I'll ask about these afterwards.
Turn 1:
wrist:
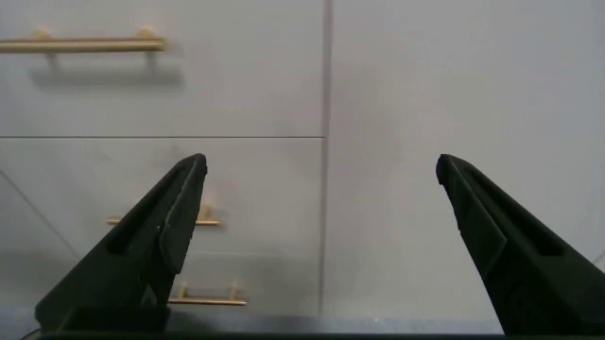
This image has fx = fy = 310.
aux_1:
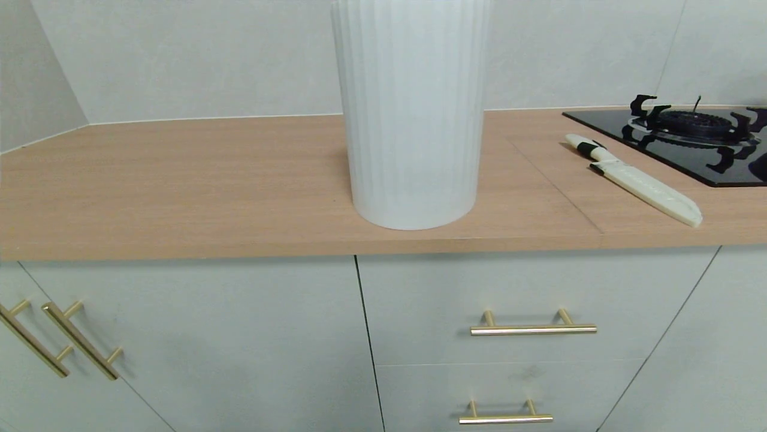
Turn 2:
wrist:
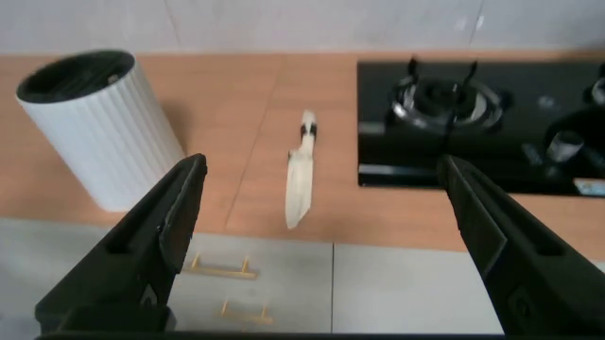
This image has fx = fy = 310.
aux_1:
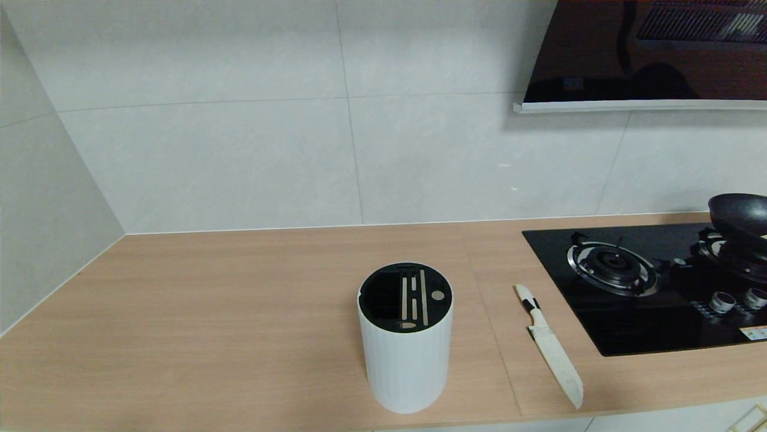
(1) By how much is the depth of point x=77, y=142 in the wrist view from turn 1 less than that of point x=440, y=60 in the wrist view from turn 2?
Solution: 41.9 cm.
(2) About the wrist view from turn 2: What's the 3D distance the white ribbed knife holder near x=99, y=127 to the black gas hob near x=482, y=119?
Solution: 63.6 cm.
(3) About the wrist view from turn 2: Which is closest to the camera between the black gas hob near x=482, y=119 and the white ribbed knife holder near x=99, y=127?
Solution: The white ribbed knife holder.
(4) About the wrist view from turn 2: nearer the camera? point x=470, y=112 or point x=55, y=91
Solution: Point x=55, y=91.
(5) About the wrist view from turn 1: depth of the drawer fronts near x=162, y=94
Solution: 30.7 cm.
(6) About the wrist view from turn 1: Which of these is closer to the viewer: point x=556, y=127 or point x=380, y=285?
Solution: Point x=556, y=127.
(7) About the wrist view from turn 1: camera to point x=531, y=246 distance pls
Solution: 7.8 cm.
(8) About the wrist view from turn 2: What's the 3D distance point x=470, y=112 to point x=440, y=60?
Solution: 23.5 cm.
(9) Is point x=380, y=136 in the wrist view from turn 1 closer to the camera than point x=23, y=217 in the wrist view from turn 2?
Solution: Yes.
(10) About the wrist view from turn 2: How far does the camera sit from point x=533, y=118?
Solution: 58.5 cm.
